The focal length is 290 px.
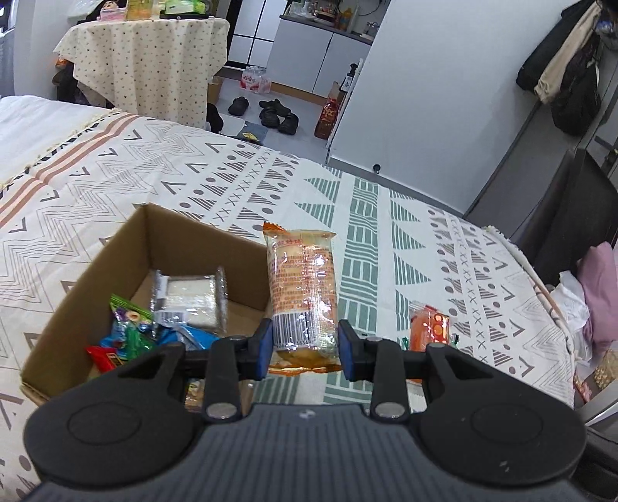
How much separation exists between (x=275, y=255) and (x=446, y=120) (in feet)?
4.943

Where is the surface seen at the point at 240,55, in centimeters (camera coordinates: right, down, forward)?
(-72.5, -220.7, 252.9)

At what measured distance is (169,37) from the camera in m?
0.532

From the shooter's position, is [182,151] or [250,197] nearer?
[250,197]

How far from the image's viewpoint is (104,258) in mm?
194

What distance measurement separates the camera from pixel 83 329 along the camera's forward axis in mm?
177

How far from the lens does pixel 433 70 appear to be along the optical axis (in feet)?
3.618

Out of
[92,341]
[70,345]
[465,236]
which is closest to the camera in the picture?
[70,345]

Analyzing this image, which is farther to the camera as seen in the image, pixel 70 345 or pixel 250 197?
pixel 250 197

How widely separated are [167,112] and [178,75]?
11.7 centimetres

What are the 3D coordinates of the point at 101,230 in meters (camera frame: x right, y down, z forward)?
(-0.273, -0.035, 0.312)

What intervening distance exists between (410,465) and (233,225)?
0.386 m

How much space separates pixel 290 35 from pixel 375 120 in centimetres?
140.9

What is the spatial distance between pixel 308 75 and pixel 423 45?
4.651ft

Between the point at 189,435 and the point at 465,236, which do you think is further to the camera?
the point at 465,236

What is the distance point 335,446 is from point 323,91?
2.699m

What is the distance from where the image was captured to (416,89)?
3.940 ft

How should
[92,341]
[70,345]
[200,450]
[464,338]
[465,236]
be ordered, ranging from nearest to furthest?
1. [200,450]
2. [70,345]
3. [92,341]
4. [464,338]
5. [465,236]

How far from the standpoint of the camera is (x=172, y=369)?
0.244ft

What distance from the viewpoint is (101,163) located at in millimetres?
411

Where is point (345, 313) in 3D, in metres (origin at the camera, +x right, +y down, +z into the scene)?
(0.048, 0.069, 0.345)

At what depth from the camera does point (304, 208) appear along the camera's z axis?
0.476 m

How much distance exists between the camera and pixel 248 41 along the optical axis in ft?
7.877
